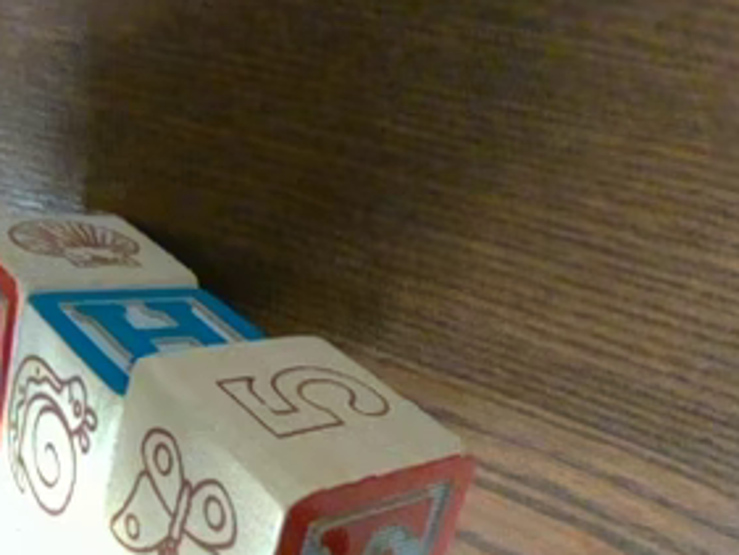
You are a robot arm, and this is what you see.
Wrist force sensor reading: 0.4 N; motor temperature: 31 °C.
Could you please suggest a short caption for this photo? Toy blocks on dark wood grain
What is the distance between the camera and the spot at x=595, y=117? 12.2 cm
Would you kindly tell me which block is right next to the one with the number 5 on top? The block with a blue top showing the letter H is right next to it.
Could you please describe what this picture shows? The picture shows a few children's blocks, decorated with letters, a number and line drawings, on a dark brown wood-grain surface.
How much distance separates the camera from the spot at x=38, y=74? 16.2 cm
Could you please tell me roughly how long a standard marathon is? A standard marathon is about 42.2 kilometres long.
Tell me the distance from the camera to the blue-topped block at x=145, y=327. 12.3 cm
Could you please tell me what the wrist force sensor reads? The wrist force sensor reads 0.4 N.
How far is the blue-topped block at x=145, y=327 away from the spot at x=600, y=327? 6.7 cm
